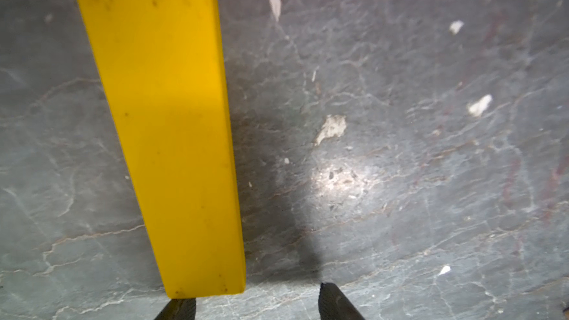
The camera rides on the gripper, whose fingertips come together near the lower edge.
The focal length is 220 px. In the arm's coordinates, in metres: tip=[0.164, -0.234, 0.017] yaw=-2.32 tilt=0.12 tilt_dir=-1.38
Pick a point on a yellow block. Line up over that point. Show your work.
Yellow block: at (170, 142)
Where the gripper would land: (257, 287)
Error right in the image ≈ -0.024 m
Error up in the image ≈ 0.069 m
Image right, in the arm's axes = (cos(yaw), sin(yaw)) = (cos(-2.32), sin(-2.32)) = (-0.681, -0.732)
Image up, in the arm's axes = (-sin(yaw), cos(yaw)) = (0.732, -0.681)
Move = error right * image right + error up * image up = -0.024 * (-0.681, -0.732) + 0.069 * (0.732, -0.681) = (0.067, -0.029) m
Target = tip + move = (0.164, -0.234) + (0.067, -0.029) = (0.231, -0.263) m
Distance to move = sqrt(0.067^2 + (-0.029)^2) = 0.073 m
Already lined up (within 0.02 m)? 0.073 >= 0.02, so no
